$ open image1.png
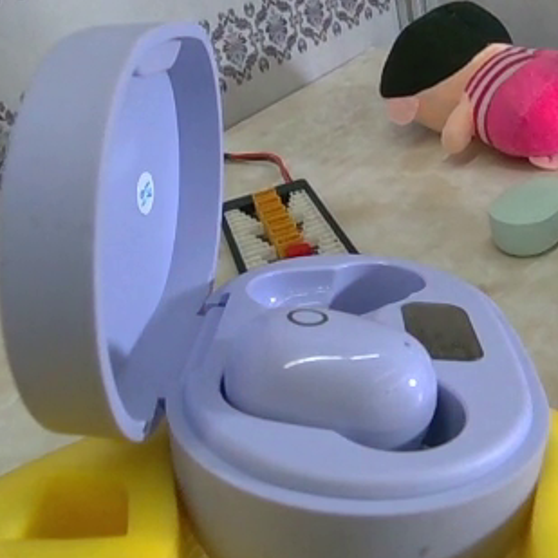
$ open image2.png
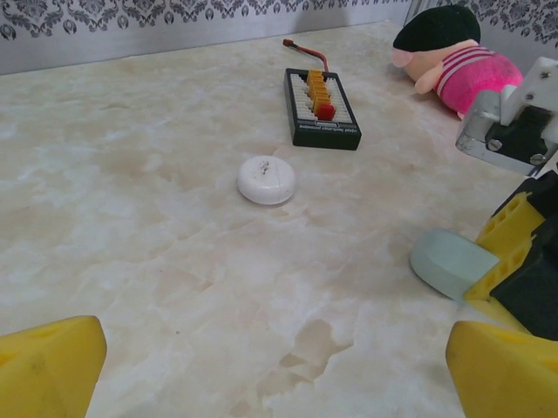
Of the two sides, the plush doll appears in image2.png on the right.
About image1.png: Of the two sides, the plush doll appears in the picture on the right.
